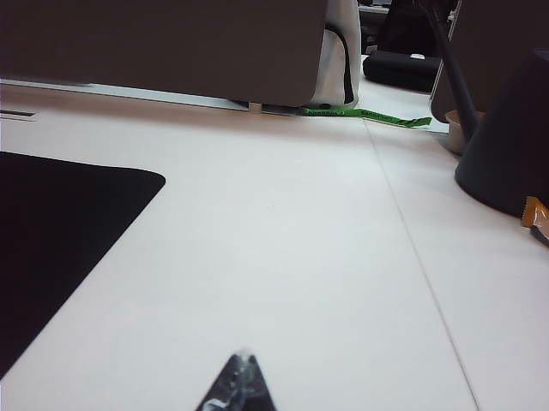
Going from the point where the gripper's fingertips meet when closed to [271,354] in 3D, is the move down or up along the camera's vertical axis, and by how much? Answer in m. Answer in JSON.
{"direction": "down", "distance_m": 0.065}

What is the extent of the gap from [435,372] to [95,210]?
0.329 metres

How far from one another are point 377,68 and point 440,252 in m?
0.738

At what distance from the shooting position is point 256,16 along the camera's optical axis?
0.613 metres

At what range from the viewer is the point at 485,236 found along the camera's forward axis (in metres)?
0.424

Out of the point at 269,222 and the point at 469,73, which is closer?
the point at 269,222

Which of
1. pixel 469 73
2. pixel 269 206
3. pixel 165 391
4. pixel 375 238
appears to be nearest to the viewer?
pixel 165 391

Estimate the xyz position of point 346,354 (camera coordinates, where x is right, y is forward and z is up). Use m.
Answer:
(0.046, 0.273, -0.105)

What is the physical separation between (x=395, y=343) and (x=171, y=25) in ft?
1.894

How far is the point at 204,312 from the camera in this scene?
292mm

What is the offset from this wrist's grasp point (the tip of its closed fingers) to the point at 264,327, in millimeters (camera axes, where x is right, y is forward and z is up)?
(-2, 189, -53)

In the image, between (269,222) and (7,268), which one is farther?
(269,222)

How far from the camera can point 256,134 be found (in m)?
0.611

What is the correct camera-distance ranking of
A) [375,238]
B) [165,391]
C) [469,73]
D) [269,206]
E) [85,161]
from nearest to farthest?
[165,391] < [375,238] < [269,206] < [85,161] < [469,73]

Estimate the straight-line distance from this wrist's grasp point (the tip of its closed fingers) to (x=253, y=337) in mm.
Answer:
190

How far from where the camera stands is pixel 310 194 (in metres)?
0.464

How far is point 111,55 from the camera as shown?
2.155 ft

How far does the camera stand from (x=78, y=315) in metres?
0.278

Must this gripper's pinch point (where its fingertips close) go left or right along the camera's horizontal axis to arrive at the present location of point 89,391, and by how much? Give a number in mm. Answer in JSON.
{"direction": "left", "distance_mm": 103}

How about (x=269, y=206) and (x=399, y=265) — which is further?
(x=269, y=206)

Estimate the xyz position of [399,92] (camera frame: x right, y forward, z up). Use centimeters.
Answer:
(29.1, 95.1, 27.3)

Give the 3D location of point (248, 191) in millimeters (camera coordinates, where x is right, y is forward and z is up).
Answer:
(-36, 456, 15)

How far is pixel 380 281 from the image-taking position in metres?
0.343

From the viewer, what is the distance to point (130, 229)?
1.210 ft

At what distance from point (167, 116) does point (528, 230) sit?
0.530 meters

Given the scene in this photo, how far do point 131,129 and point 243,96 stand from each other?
0.204 m

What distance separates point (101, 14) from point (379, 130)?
49.5 cm
